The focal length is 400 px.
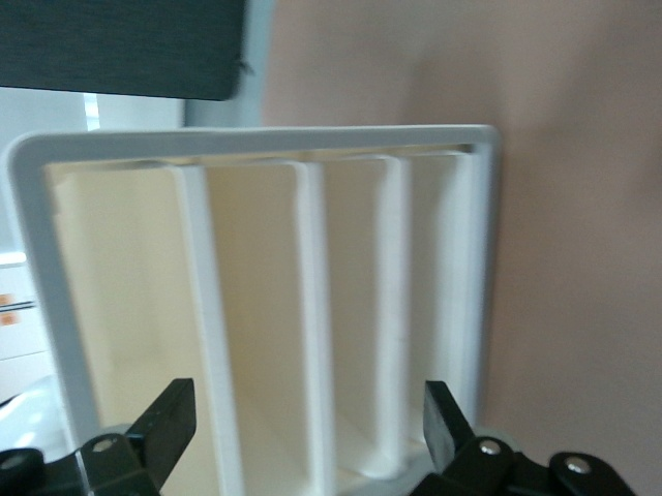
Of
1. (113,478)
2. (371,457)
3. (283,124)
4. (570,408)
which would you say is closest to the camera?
(113,478)

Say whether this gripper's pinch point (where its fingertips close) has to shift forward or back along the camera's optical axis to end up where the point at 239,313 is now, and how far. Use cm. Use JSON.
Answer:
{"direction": "forward", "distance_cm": 7.2}

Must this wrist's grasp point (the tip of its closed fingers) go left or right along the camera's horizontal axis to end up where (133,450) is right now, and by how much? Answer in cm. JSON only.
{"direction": "left", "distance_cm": 4.2}

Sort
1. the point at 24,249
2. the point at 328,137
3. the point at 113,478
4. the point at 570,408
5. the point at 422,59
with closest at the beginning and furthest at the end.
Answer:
the point at 113,478 < the point at 24,249 < the point at 328,137 < the point at 570,408 < the point at 422,59

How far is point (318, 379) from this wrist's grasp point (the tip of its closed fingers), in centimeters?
8.7

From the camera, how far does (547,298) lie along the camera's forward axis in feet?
0.93

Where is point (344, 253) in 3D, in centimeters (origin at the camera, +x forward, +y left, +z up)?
(25.9, -0.7, -0.1)

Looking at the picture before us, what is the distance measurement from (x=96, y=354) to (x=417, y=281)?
0.21 meters

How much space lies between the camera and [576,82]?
0.25 metres

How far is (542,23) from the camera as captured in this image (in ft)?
0.86

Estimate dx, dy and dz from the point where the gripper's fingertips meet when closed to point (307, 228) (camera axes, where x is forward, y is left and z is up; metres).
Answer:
(0.064, 0.005, 0.076)

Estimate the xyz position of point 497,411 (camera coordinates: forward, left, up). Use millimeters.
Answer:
(332, -136, -133)

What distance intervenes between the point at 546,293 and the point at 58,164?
0.30 meters

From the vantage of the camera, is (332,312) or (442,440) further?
(332,312)

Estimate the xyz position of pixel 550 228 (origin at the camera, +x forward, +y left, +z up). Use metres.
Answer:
(0.275, -0.149, 0.016)

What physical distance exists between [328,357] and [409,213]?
110 millimetres

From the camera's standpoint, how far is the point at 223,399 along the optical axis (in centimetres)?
21.3

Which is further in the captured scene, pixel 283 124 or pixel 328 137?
pixel 283 124

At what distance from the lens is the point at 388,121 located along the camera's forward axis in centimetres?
40.2

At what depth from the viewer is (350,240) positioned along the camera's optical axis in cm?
26.0

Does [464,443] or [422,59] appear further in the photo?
[422,59]

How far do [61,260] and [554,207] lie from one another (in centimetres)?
28.7

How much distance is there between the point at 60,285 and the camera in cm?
17.0

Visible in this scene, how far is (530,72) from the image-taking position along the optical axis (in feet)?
0.90

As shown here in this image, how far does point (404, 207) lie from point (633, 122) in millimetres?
137

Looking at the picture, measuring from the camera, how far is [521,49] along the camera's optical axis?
0.909 ft

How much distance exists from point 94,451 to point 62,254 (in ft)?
0.33
